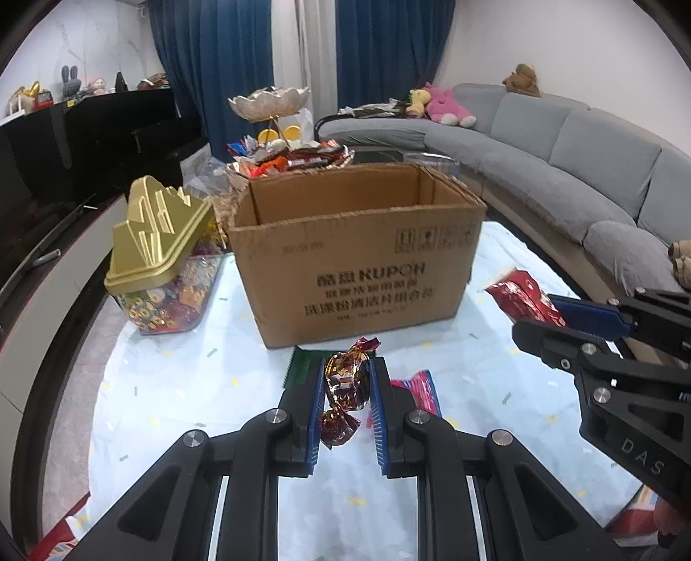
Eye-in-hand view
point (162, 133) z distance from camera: 1382 mm
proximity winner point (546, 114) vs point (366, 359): point (366, 359)
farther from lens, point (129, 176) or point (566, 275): point (129, 176)
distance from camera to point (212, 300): 365 mm
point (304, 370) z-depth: 266 mm
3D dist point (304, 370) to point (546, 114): 2058 mm
